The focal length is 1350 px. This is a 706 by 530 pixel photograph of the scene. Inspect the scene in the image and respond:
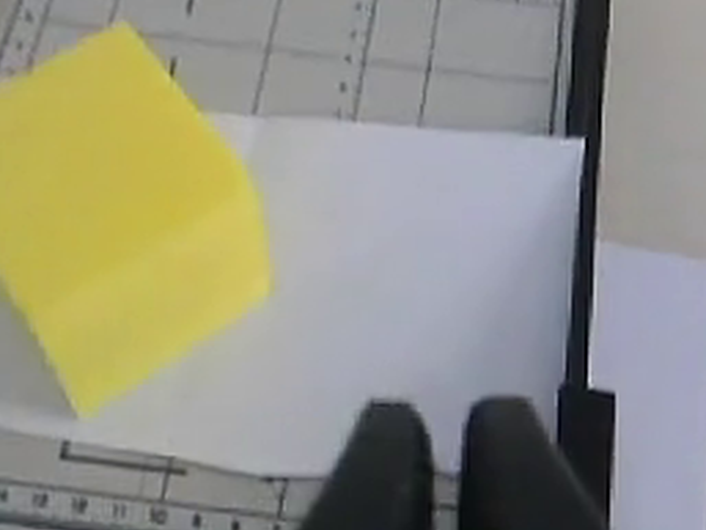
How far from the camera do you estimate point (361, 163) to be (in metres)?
0.403

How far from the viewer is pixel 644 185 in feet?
1.444

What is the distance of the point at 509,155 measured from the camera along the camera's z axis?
0.401m

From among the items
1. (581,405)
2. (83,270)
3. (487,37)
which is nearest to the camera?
(83,270)

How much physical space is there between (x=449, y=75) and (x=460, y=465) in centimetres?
32.1

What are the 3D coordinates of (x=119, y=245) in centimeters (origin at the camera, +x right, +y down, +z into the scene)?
(-5.5, -0.5, 32.6)

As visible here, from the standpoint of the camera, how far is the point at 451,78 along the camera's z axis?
416 millimetres

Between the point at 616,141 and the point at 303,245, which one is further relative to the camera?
the point at 616,141

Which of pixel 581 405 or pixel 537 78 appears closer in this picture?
pixel 581 405

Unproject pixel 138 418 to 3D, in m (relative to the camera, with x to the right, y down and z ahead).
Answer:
(-0.056, 0.040, 0.372)

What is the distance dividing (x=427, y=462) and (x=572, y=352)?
0.871ft

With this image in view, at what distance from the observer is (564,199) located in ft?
1.295

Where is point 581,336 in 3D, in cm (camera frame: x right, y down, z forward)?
(6.2, 2.0, 37.2)

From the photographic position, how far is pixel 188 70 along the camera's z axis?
420 mm

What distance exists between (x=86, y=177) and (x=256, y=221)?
43mm

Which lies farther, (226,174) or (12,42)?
(12,42)

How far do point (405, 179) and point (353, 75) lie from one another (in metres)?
0.041

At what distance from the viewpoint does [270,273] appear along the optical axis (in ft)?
1.268

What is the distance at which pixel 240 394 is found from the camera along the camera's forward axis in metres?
0.374

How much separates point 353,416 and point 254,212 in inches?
2.56

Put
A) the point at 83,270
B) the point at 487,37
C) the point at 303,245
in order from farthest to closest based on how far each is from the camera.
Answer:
the point at 487,37, the point at 303,245, the point at 83,270

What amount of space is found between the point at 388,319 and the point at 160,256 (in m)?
0.078

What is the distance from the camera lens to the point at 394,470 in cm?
10.4
